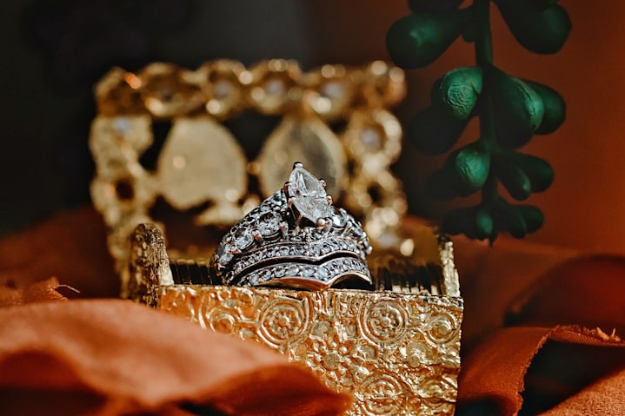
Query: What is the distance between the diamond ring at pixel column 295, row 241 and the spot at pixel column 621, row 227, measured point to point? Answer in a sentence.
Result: I'd say 6.9 centimeters.
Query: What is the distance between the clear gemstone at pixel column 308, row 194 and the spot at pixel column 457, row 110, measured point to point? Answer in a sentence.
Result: I'd say 2.4 centimeters.
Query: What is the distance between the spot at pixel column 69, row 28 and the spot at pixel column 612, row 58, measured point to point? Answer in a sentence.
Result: I'd say 10.3 centimeters.
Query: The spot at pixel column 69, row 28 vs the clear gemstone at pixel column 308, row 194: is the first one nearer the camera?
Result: No
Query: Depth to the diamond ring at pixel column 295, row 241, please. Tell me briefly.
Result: Roughly 17.0 centimeters.
